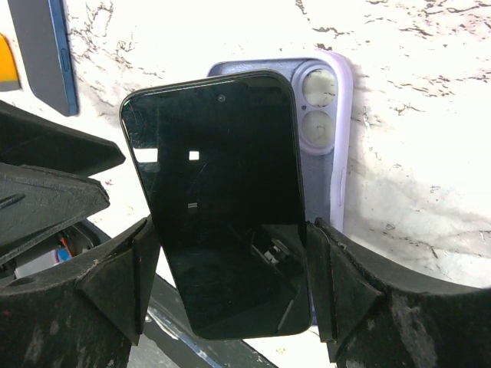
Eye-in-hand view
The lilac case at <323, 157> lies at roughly 14.5cm from the camera.
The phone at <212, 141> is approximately 6.8cm in width.
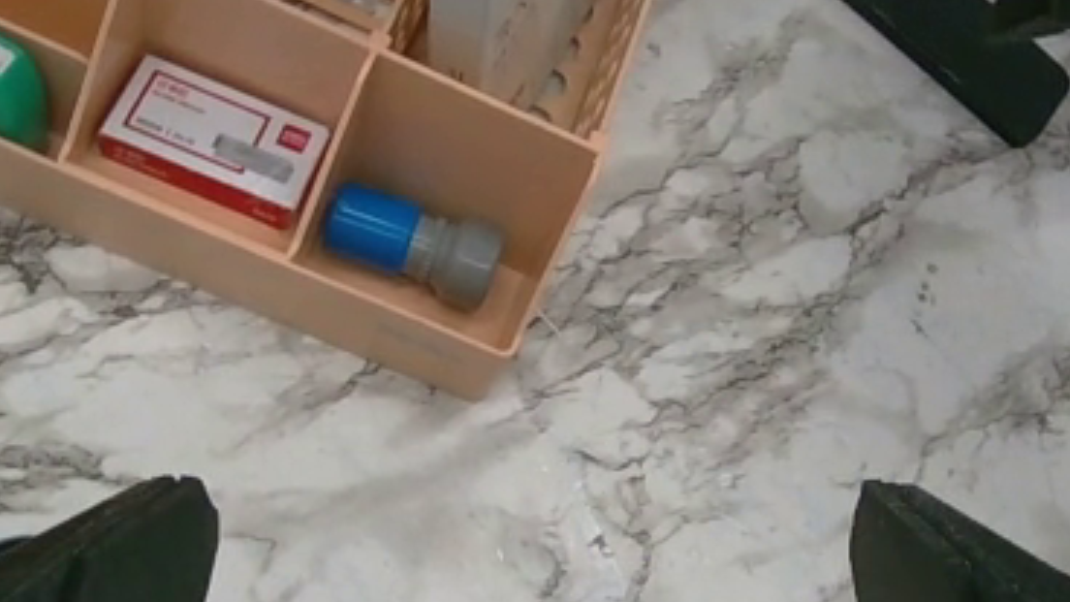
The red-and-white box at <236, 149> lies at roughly 39.3cm from the camera.
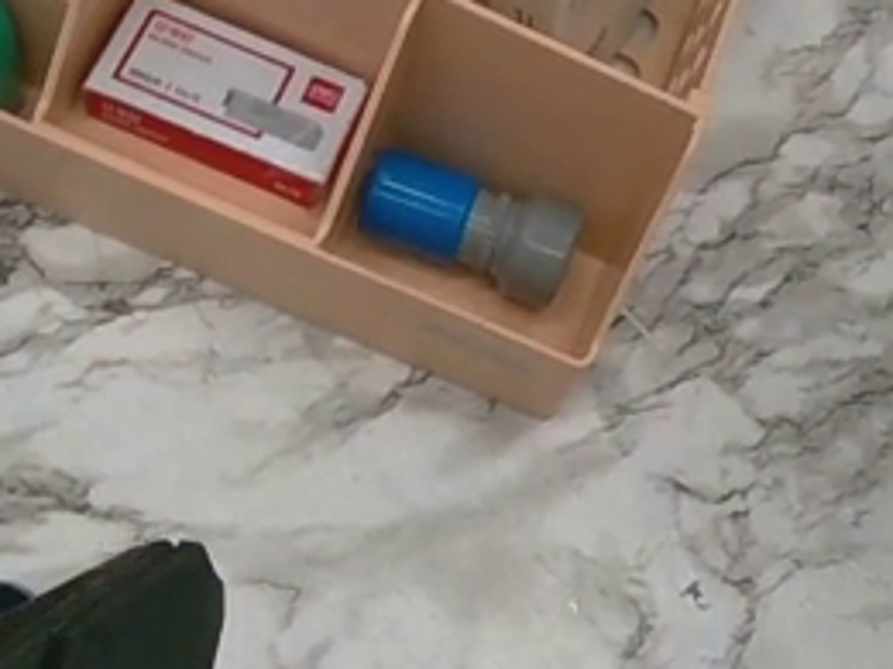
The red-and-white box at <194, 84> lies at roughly 37.3cm from the camera.
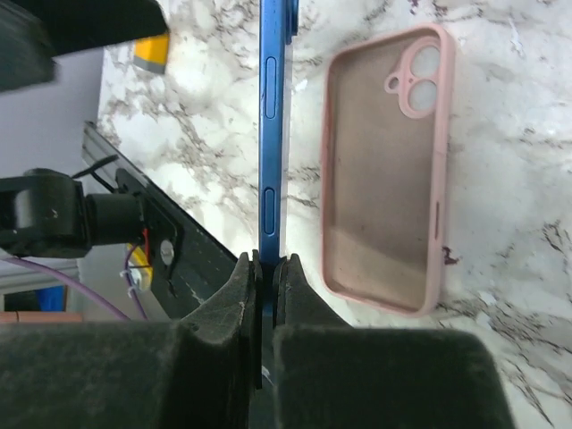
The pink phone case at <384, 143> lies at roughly 20.3cm from the camera.
